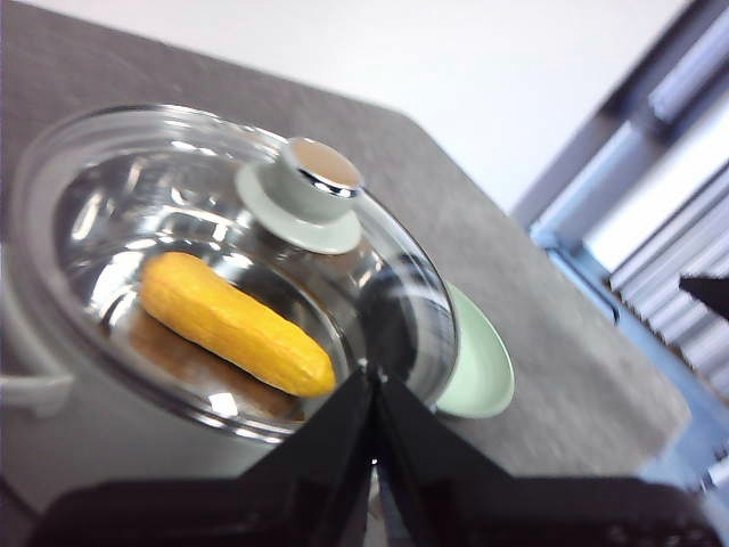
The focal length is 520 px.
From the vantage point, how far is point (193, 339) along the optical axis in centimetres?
31.6

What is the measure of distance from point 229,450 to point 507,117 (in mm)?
1393

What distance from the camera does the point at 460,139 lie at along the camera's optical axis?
4.551ft

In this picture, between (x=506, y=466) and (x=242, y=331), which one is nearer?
(x=242, y=331)

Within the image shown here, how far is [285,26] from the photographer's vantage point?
86.2cm

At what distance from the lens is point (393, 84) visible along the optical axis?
3.667 feet

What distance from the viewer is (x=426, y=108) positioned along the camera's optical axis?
123.0cm

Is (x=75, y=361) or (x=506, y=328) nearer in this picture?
(x=75, y=361)

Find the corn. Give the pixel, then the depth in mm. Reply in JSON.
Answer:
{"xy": [232, 321], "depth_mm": 309}

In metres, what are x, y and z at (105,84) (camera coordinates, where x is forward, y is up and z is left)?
(0.573, 0.209, 0.295)

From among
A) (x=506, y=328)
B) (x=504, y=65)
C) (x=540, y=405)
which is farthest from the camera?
(x=504, y=65)

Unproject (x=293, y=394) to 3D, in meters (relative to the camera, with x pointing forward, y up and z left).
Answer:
(0.334, -0.078, 0.052)

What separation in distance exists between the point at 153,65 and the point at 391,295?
1.657ft

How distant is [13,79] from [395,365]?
1.518ft

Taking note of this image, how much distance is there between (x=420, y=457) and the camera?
8.4 cm

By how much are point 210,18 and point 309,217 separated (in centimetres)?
66.4

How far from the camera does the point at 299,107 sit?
0.86 metres

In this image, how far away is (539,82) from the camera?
1.39 metres
